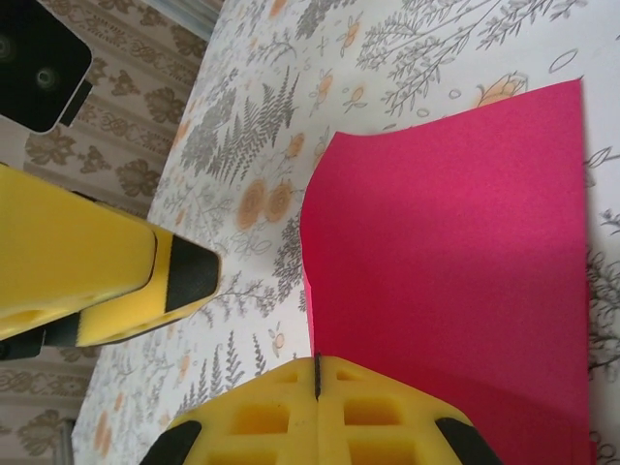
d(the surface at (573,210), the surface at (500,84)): 2.3 inches
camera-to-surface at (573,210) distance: 4.0 inches
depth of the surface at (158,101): 26.3 inches
